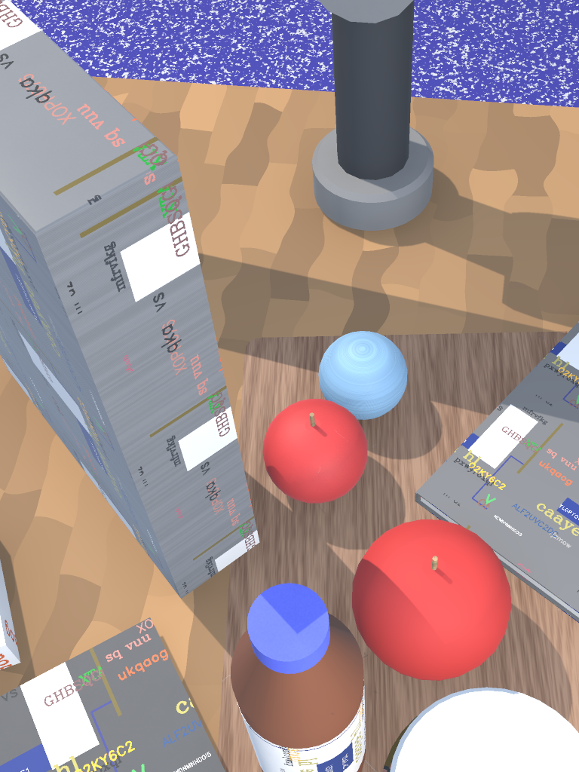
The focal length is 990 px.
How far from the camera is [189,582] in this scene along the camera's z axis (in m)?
0.543

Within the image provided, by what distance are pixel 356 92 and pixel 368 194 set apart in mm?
75

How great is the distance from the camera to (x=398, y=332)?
647mm

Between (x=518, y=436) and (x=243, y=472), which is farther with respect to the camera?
(x=518, y=436)

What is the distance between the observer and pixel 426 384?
621 millimetres

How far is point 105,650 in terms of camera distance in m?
0.525

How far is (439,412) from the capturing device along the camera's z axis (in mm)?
609

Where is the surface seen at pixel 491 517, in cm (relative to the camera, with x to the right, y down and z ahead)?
(11.2, 7.3, 55.3)

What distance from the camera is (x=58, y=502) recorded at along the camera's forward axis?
0.592 m

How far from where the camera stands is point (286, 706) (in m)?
0.380

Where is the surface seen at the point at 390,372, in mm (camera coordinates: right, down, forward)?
(58, -8, 573)

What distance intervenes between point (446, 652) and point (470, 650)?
1.2 centimetres

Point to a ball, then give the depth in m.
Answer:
(363, 374), 0.569 m

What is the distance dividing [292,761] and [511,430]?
24.8cm

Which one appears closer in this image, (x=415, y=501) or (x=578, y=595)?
(x=578, y=595)

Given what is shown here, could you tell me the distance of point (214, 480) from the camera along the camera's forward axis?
1.598ft

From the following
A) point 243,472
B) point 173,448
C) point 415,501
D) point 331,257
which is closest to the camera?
point 173,448

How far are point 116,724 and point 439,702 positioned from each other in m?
0.185
